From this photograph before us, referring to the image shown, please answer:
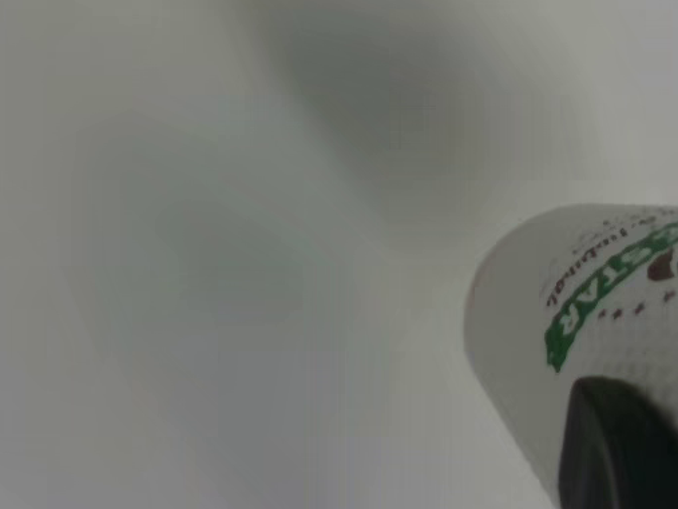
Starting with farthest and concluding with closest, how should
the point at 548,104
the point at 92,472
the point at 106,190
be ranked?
the point at 92,472
the point at 106,190
the point at 548,104

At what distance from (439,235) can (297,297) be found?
0.066 m

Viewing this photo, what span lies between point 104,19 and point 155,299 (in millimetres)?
119

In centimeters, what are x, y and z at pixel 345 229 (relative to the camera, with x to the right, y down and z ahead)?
(0.3, -1.1, 34.4)

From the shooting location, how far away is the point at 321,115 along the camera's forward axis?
333mm

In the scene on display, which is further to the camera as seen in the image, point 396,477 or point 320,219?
point 396,477

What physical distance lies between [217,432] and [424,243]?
0.127 m

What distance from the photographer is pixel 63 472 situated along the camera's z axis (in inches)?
14.91

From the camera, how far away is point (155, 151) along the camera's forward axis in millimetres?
342

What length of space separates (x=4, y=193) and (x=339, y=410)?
173mm

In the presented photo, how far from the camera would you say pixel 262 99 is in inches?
13.13

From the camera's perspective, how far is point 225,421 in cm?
36.7

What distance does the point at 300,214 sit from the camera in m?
0.344

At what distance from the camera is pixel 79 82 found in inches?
13.29

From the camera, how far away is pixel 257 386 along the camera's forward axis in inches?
14.28

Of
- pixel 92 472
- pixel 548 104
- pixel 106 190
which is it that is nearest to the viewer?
pixel 548 104

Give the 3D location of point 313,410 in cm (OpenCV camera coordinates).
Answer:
(-1.1, 7.0, 36.3)

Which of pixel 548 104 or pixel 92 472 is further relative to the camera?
pixel 92 472

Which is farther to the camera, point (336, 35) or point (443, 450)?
point (443, 450)

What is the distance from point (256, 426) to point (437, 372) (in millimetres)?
85

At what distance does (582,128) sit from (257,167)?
130 mm

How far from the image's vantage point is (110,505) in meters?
0.381

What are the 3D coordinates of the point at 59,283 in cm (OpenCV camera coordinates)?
(-12.3, 1.3, 35.8)
